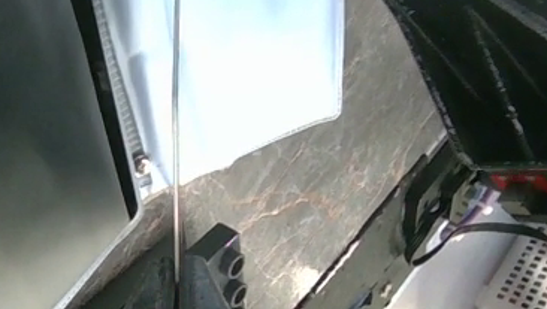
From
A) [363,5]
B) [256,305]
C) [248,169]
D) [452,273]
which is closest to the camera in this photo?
[248,169]

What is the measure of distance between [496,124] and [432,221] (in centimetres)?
25.8

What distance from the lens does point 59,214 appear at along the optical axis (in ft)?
0.487

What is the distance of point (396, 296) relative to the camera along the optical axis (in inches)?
19.32

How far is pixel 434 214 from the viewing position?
450mm

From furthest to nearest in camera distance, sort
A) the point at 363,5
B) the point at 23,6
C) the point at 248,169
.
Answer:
the point at 363,5
the point at 248,169
the point at 23,6

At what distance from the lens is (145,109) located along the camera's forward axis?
0.565ft

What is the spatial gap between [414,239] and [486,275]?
14.93 inches

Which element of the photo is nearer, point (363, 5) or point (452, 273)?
point (363, 5)

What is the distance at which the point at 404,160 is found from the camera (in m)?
0.390

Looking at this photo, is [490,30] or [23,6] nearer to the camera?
[23,6]

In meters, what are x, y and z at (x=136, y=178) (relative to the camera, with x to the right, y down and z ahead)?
(-0.038, 0.007, 0.177)

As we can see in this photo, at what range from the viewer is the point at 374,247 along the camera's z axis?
408 millimetres

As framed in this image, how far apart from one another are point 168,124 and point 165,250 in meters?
0.057

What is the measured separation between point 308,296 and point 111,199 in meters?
0.213

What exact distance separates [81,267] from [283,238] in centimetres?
14.5

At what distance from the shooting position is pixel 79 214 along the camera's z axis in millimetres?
156

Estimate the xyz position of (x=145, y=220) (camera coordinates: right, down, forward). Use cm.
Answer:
(-4.1, 2.1, 20.2)

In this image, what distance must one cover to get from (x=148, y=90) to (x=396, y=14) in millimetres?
78

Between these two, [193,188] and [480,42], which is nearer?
[480,42]

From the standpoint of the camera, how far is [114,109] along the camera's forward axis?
156mm

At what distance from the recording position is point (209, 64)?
0.574ft

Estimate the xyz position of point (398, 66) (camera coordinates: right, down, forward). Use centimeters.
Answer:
(5.9, -4.2, 32.6)
